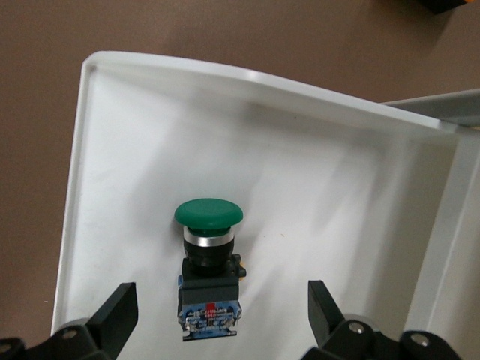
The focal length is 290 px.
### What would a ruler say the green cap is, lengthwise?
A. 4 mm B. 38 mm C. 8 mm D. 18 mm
B

